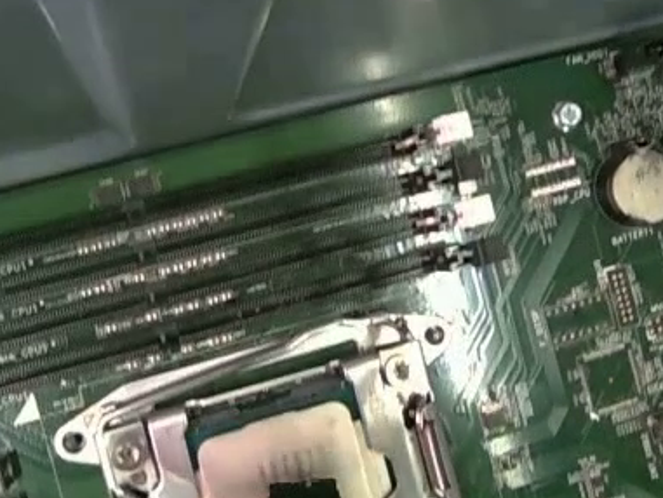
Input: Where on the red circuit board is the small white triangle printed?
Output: The circuit board is green rather than red, and the white triangle is printed near its left edge in the picture.
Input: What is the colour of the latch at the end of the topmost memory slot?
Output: White.
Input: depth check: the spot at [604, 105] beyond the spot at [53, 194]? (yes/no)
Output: Yes
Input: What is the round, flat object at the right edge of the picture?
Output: A coin cell battery.
